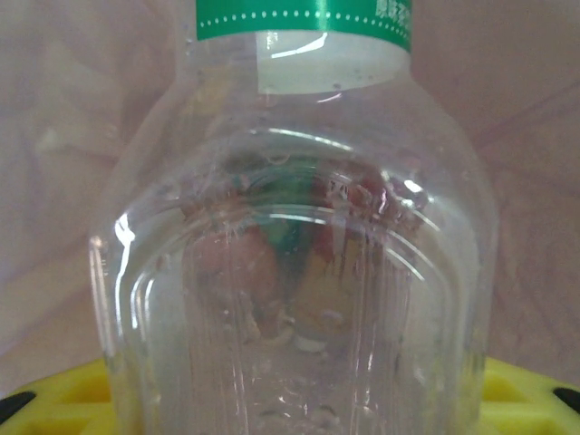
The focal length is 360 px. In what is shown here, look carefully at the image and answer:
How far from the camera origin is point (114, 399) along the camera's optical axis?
67 mm

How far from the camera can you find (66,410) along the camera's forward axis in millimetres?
58

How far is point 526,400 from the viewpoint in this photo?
0.059m

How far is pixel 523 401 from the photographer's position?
0.193ft

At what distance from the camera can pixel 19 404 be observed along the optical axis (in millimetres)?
59

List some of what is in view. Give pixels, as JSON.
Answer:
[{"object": "clear plastic bottle", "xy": [299, 236]}]

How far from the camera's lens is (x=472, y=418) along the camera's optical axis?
5.7 cm

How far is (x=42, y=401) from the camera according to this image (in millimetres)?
60

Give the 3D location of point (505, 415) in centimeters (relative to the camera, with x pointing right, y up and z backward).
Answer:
(3.5, -3.1, -5.6)

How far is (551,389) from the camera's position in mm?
62
